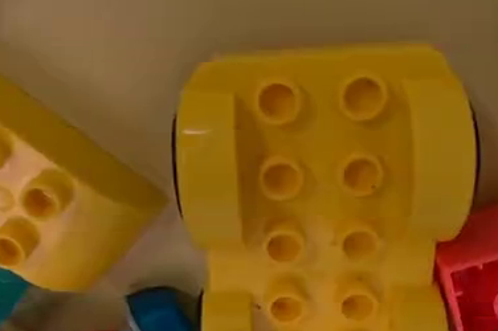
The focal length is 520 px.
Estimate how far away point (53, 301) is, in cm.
15.2
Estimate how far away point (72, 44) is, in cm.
12.0
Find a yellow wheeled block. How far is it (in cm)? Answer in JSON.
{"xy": [326, 162], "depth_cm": 10.6}
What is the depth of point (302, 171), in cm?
10.6
